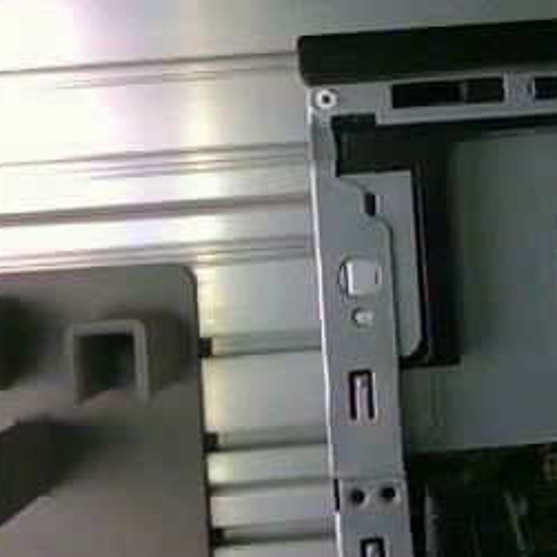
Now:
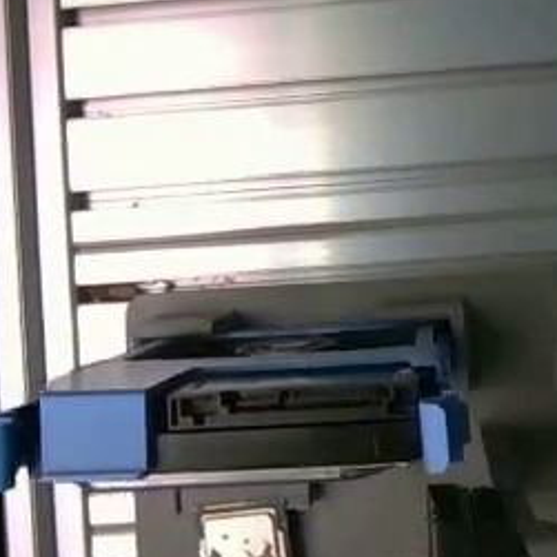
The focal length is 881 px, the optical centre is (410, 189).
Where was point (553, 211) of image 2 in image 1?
[103, 212]
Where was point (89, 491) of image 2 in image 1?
out of view
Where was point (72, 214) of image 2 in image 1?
out of view
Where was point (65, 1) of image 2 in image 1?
out of view
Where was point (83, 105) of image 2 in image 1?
out of view
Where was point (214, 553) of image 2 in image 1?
out of view
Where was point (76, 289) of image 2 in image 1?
out of view
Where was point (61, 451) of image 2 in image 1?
out of view
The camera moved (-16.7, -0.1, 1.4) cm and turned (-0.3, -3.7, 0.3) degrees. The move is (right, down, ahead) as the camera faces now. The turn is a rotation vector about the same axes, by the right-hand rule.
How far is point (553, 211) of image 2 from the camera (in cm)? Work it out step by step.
Match in image 1: (103, 212)
Lens distortion: small
With the camera's turn undone = (103, 212) rotated by (0.3, 3.7, -0.3) degrees = (166, 208)
Disparity in x = 166 - 553 = -387 px
Pixels from centre = 166 - 410 = -244 px
Depth = (focal length · move right - pixels from centre · move ahead) / disparity = (881 · (-16.7) - (-244) · 1.4) / (-387) = (-14712.7 - (-341.6)) / (-387) = -14371.1 / (-387) = 37.1 cm
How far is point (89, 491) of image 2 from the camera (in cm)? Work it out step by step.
Match in image 1: out of view, so can't triangulate
Depth by eye ≈ 37.0 cm
